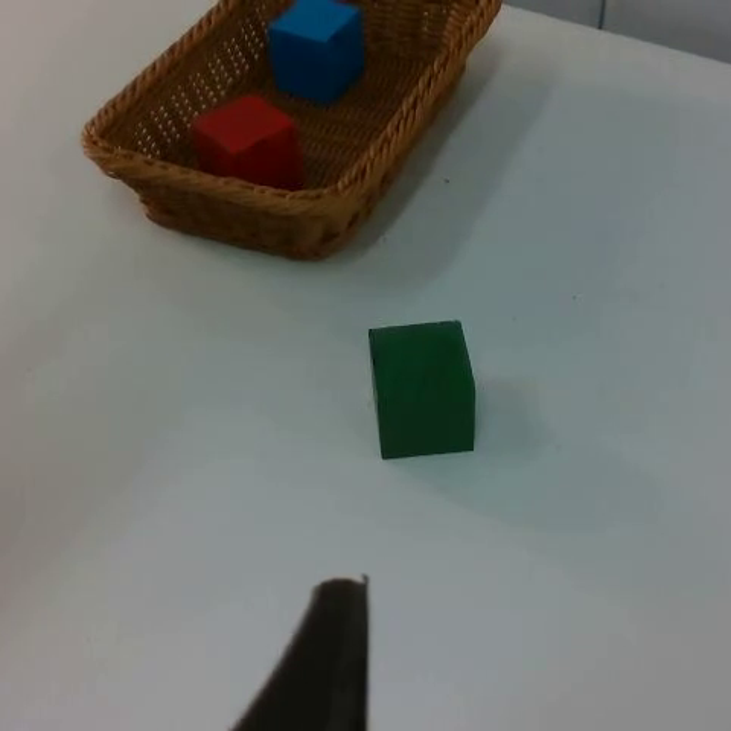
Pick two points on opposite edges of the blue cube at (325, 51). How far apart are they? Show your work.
Real size ≈ 6.9 cm
Edges: (270, 51), (363, 51)
Apparent size = 363 - 270 = 93 px
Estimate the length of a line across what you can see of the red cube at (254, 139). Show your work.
Real size ≈ 6.7 cm
Edges: (193, 129), (299, 147)
Apparent size = √((299 - 193)² + (147 - 129)²) = 108 px
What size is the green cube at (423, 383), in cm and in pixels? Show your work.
Real size ≈ 6.7 cm
Edges: (418, 324), (430, 453)
Apparent size = √((430 - 418)² + (453 - 324)²) = 130 px
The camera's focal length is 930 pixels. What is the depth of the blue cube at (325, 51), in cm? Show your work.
Distance = focal length × real size / apparent size = 930 × 6.9 / 93 = 69.0 cm
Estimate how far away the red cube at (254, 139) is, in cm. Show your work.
Distance = focal length × real size / apparent size = 930 × 6.7 / 108 = 57.7 cm
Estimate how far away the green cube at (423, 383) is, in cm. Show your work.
Distance = focal length × real size / apparent size = 930 × 6.7 / 130 = 47.9 cm
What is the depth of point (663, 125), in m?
0.66
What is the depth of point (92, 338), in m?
0.56
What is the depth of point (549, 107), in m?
0.69
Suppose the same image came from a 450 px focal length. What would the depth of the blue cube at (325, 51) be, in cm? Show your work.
Distance = focal length × real size / apparent size = 450 × 6.9 / 93 = 33.4 cm
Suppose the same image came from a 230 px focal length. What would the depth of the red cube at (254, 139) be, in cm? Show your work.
Distance = focal length × real size / apparent size = 230 × 6.7 / 108 = 14.3 cm
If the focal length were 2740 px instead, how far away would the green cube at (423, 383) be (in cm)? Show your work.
Distance = focal length × real size / apparent size = 2740 × 6.7 / 130 = 141.2 cm
